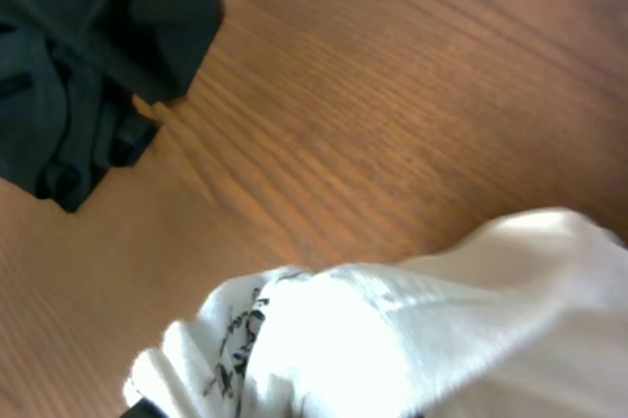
How far up or down in the gripper frame must the TCP shift to be aligned with the black garment at pixel <20, 35>? Use a full sentence.
Looking through the wrist camera, the vertical separation between the gripper's forward line and the black garment at pixel <20, 35> is 1.5 inches up.
